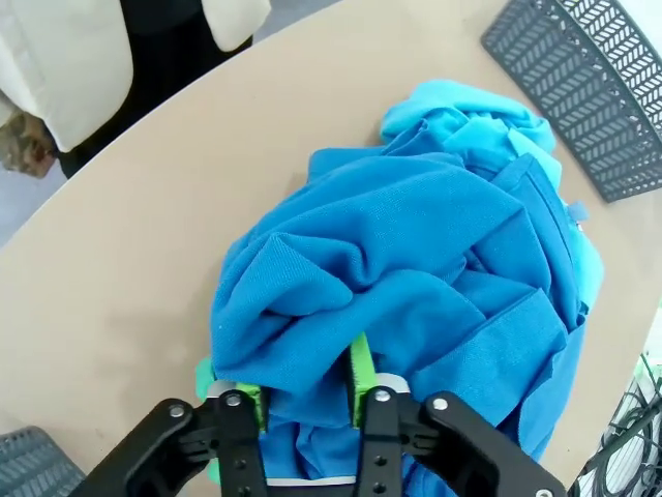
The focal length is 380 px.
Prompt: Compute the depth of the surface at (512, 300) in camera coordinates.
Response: 16.2 cm from the camera.

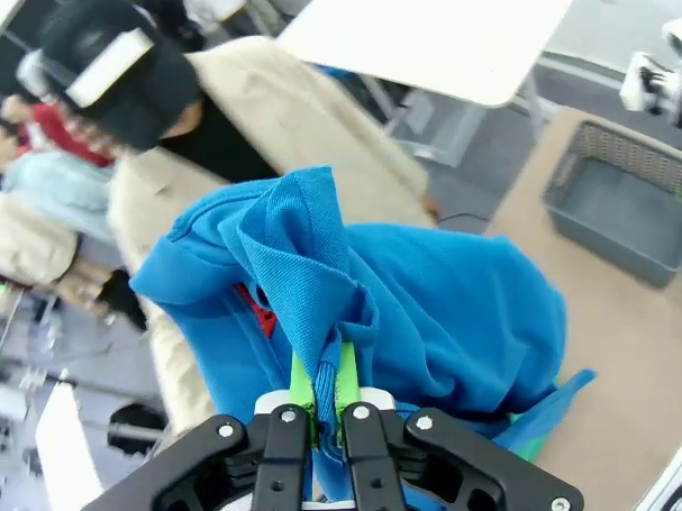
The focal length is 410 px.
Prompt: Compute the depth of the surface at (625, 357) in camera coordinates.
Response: 60.4 cm from the camera.

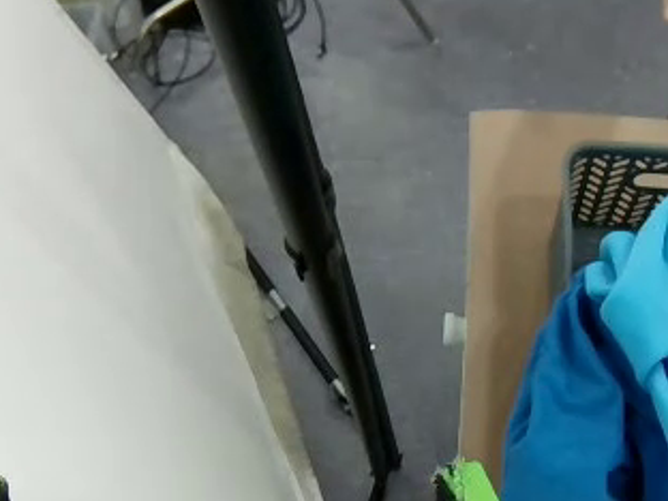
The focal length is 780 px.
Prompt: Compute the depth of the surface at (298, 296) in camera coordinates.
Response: 166.2 cm from the camera.

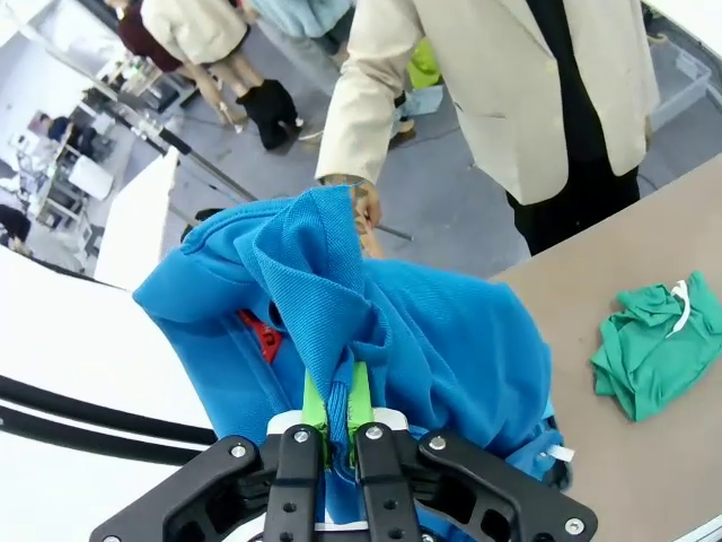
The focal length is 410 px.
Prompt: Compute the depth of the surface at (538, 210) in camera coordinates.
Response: 87.5 cm from the camera.

